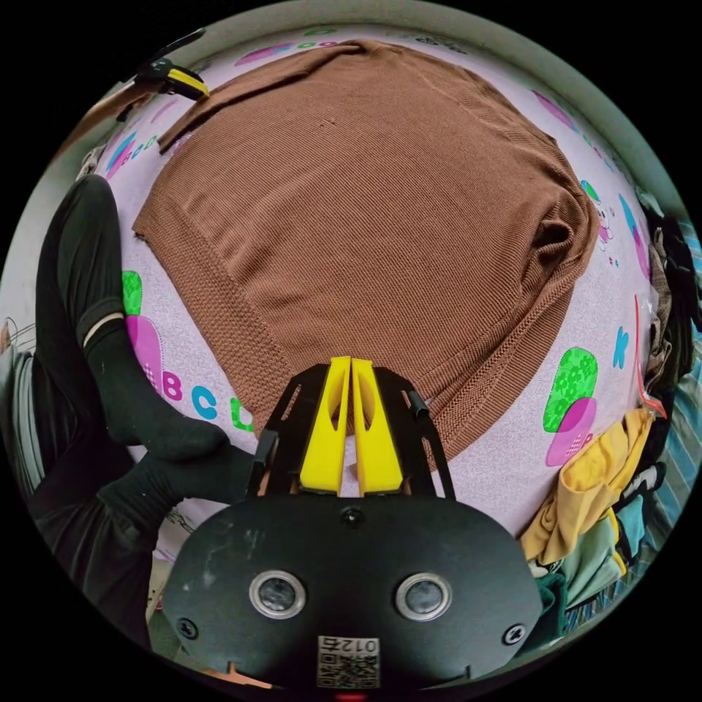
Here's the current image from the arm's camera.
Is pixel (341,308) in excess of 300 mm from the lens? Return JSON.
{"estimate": false}

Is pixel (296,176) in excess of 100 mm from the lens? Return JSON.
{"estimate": true}

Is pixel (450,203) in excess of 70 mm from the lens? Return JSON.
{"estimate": true}

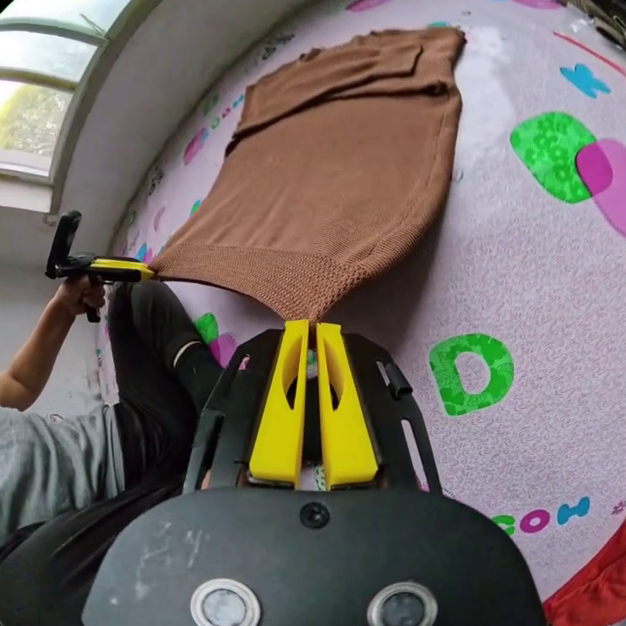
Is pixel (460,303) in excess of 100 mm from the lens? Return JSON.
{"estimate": true}

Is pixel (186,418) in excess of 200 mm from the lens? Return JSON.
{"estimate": true}

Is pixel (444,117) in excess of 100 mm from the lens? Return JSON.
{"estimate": true}

